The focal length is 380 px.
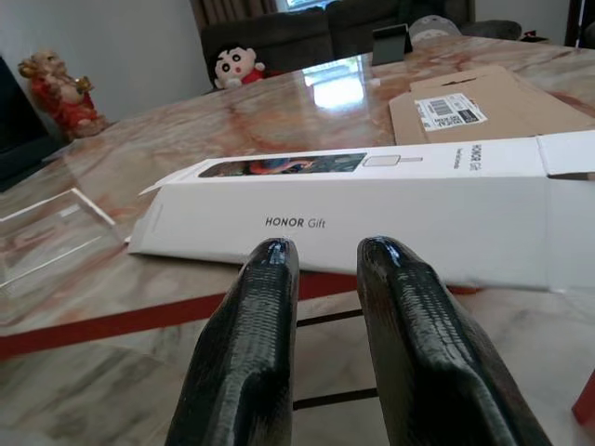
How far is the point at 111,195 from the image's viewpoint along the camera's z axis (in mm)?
430

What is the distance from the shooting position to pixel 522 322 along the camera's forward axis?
3.258ft

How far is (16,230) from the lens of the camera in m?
0.403

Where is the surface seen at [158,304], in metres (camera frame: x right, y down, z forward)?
(-0.081, 0.045, 0.212)

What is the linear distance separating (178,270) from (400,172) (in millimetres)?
147

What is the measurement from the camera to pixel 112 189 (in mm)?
451

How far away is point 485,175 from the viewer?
0.606ft

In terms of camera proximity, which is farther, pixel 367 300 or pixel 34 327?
pixel 34 327

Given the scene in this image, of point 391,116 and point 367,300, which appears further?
point 391,116

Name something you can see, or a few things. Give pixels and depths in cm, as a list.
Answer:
- long white box [373,200]: 20.2 cm

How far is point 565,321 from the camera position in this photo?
3.163 feet

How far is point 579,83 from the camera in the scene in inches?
14.63

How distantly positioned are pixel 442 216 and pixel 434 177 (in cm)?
2.7

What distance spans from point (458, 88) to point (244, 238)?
0.326m

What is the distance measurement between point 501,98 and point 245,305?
371 mm

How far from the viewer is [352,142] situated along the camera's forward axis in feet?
1.217

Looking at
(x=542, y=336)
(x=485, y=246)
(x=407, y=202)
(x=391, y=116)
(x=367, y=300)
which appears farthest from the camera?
(x=542, y=336)

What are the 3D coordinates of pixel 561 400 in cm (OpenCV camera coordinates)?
(56.1, 38.1, 81.3)
